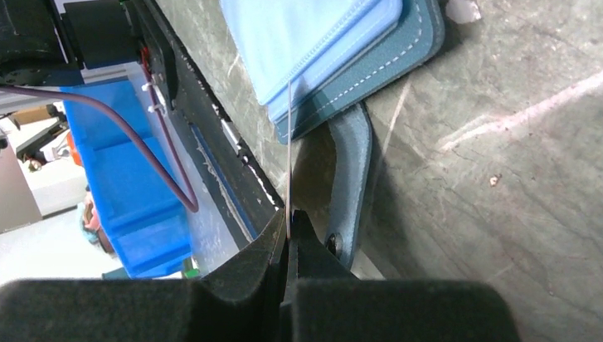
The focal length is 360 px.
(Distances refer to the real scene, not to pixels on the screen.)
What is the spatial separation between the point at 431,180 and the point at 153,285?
0.083 m

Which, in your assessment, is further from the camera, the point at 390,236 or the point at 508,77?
the point at 390,236

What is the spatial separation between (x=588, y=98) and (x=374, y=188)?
0.228ft

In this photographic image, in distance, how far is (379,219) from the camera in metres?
0.126

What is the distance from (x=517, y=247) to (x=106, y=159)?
58.3 centimetres

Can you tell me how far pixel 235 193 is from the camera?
11.03 inches

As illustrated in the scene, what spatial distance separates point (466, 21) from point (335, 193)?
0.220 ft

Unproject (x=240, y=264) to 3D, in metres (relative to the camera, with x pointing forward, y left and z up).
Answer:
(0.088, 0.015, -0.023)

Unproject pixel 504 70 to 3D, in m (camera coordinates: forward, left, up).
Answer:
(0.072, -0.041, 0.020)

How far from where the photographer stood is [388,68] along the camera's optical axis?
88 mm

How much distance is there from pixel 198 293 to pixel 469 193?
7.5 centimetres

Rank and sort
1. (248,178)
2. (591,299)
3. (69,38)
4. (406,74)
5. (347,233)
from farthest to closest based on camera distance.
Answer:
(69,38) > (248,178) > (347,233) > (406,74) > (591,299)

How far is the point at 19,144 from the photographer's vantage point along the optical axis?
46.22 inches

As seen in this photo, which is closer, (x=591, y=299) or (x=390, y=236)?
(x=591, y=299)

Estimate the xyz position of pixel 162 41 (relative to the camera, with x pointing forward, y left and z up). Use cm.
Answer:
(31.5, 12.2, 11.3)

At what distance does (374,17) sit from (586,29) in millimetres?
41

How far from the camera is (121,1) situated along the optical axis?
353 millimetres

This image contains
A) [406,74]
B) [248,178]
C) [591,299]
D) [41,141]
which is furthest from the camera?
[41,141]

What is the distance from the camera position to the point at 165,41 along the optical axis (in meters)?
0.316

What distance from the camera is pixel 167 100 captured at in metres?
0.352

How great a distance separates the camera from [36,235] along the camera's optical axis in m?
2.803

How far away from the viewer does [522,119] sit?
7.2cm
